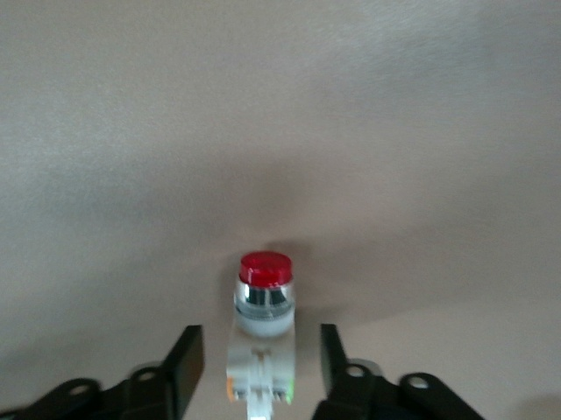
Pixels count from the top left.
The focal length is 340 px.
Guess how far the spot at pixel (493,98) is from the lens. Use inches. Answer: 5.8 inches
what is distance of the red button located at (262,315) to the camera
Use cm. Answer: 14.6 centimeters
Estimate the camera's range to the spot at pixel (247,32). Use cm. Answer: 13.8 centimeters
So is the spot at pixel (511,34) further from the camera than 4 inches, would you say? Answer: yes
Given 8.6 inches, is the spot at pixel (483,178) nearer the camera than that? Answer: yes
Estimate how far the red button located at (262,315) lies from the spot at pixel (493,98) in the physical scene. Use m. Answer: 0.138 meters
